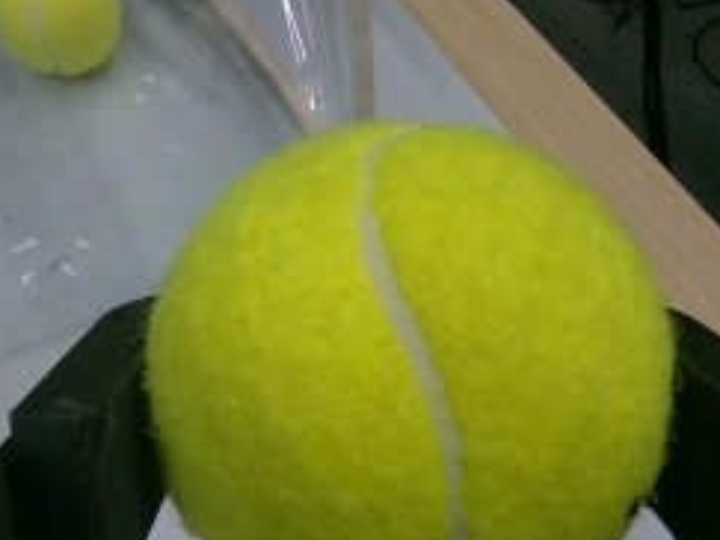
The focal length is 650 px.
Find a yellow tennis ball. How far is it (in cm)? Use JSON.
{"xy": [410, 348], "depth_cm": 6.3}
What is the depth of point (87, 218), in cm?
32.6
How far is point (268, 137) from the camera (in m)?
0.364
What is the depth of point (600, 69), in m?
1.366
